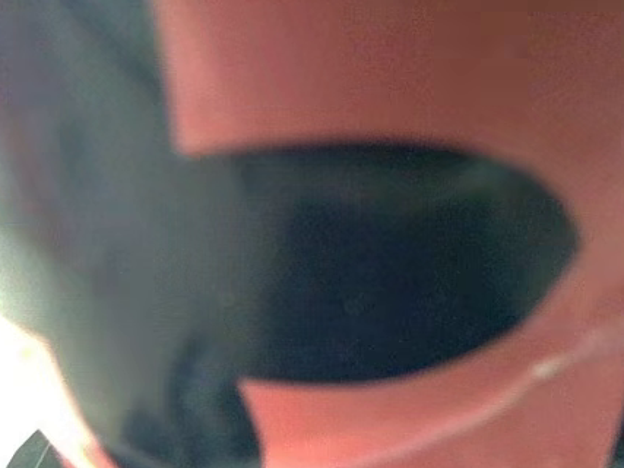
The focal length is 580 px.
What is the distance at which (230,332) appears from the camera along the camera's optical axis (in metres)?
0.050

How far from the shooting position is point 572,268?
0.163 feet

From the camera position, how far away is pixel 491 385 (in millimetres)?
50

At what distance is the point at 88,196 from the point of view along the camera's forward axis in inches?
1.95

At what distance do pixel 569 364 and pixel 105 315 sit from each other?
1.70 inches

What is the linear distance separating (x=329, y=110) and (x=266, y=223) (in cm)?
1.0

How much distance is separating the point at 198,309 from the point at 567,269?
0.107 ft

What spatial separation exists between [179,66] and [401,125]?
0.017 metres

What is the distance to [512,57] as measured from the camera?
0.043 m

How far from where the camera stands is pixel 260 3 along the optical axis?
41 mm

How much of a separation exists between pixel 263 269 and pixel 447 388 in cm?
1.9

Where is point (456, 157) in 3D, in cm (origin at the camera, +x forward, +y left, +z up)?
(4.4, -1.1, 0.6)

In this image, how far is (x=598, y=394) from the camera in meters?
0.053

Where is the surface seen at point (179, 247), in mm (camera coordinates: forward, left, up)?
(49, 11, -1)

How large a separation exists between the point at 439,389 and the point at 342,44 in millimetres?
30

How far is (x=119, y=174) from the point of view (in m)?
0.048

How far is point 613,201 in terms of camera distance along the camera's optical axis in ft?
0.160

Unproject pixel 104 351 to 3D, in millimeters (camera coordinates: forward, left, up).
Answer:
(54, 19, -11)
